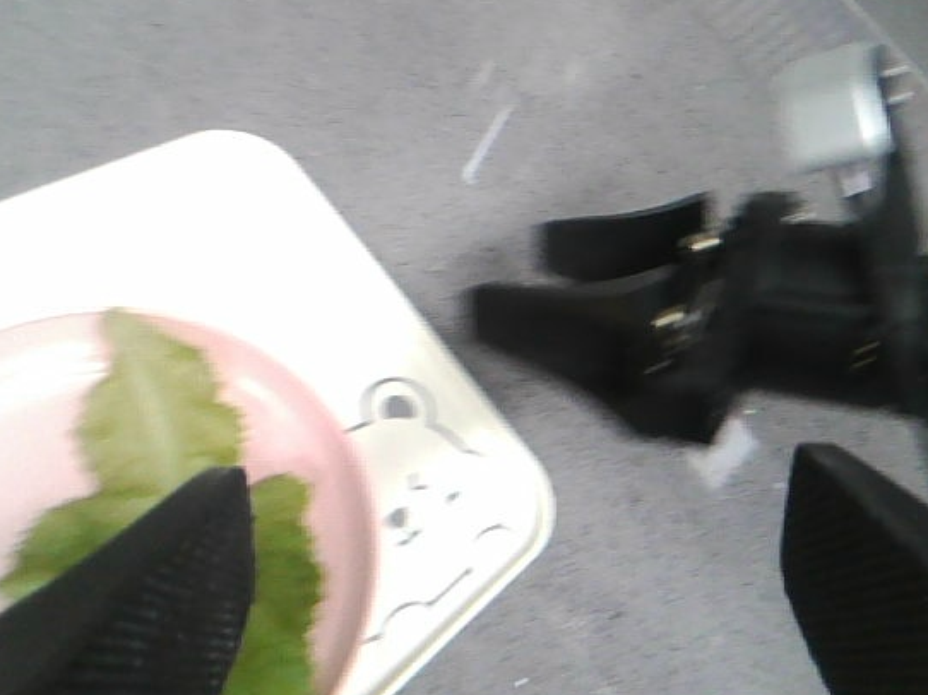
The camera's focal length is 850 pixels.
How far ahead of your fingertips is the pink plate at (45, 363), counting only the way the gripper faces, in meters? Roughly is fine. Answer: Roughly 0.22 m.
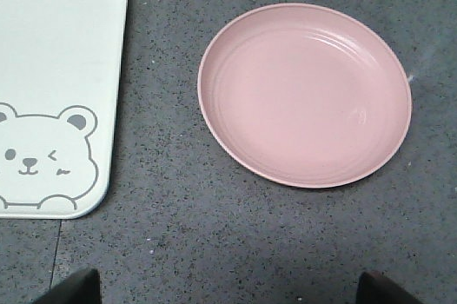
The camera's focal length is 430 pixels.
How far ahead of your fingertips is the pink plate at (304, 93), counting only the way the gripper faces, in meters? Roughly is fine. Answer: Roughly 0.33 m.
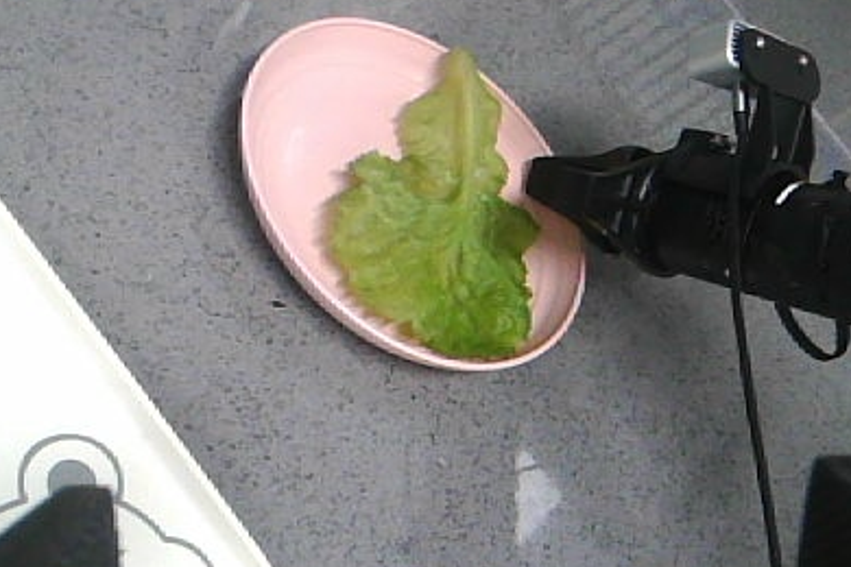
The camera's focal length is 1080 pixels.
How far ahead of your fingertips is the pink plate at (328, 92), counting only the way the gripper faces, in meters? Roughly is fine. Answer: Roughly 0.44 m.
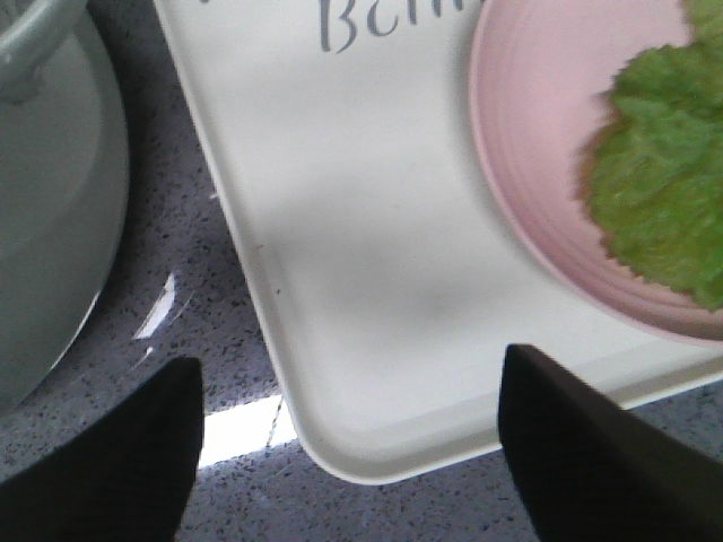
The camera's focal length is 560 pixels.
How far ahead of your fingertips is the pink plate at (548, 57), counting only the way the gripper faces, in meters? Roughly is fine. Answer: Roughly 0.16 m.
